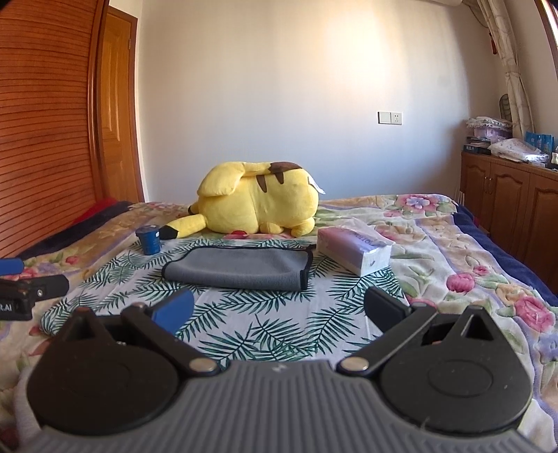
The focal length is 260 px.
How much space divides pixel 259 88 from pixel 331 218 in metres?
1.192

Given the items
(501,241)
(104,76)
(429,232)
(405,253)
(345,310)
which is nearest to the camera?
(345,310)

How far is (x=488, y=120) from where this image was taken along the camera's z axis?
1115mm

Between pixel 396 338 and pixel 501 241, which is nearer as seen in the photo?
pixel 396 338

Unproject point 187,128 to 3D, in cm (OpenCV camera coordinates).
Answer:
(-68.4, -74.1, 171.4)

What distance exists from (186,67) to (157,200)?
42.79 inches

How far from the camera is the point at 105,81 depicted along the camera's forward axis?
129.0 cm

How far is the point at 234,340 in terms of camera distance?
33.0 centimetres

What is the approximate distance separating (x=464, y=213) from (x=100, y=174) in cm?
148.3

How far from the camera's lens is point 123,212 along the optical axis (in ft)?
3.010

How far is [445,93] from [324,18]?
98.8 centimetres

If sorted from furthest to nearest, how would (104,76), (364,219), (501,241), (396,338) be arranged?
1. (104,76)
2. (501,241)
3. (364,219)
4. (396,338)

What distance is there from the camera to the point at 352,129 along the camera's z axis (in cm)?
157.0

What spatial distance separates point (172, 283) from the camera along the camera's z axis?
468 mm

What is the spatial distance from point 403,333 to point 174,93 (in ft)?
6.748

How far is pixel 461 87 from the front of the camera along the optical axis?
1300 millimetres

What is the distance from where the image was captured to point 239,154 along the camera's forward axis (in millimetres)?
1739

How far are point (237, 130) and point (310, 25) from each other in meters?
0.928

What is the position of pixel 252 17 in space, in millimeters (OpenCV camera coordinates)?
(-199, -1498, 1369)

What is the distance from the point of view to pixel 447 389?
41mm

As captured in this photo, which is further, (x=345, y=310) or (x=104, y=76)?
(x=104, y=76)

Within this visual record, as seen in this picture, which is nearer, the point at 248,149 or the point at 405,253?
the point at 405,253

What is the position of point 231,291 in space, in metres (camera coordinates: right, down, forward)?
(-0.089, 0.112, 0.450)
